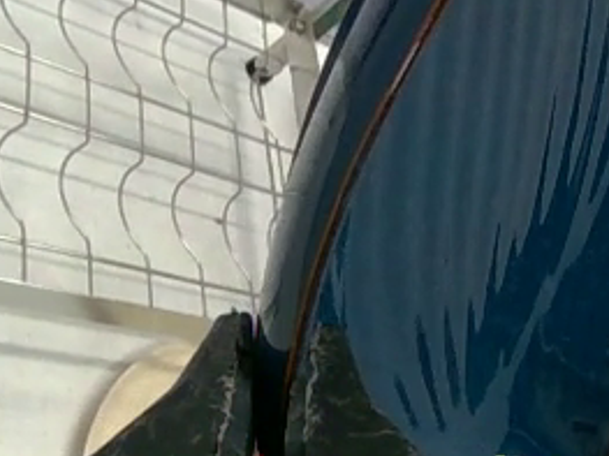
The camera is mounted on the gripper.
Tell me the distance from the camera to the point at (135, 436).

about 9.5 cm

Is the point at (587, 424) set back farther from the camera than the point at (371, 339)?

yes

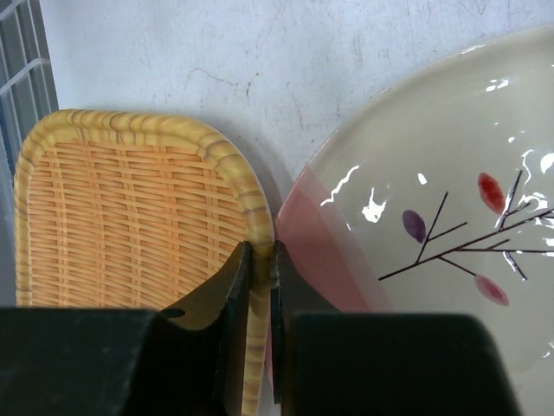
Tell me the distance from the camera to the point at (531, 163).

about 10.8 cm

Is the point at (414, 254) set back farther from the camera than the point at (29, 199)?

no

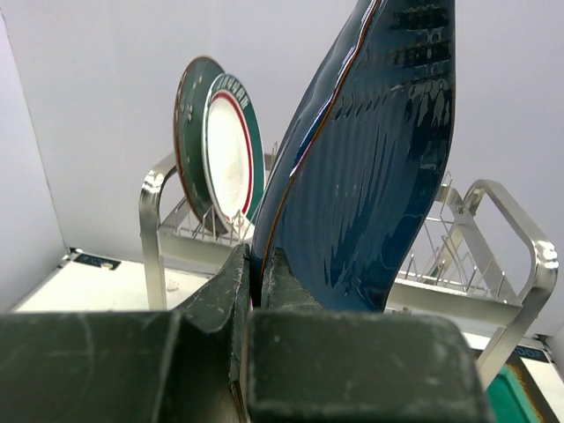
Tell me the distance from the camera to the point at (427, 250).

about 71.3 cm

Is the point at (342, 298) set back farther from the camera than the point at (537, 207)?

no

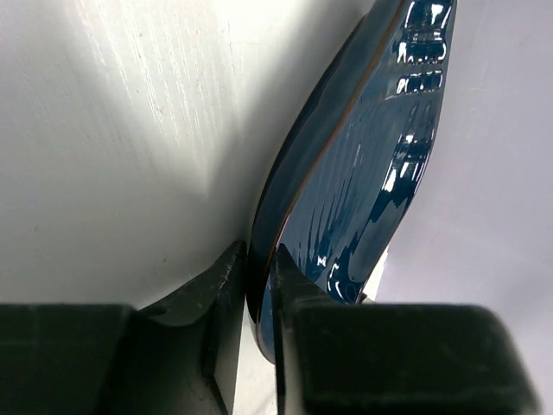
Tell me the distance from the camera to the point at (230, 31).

about 9.9 cm

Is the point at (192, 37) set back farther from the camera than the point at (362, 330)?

yes

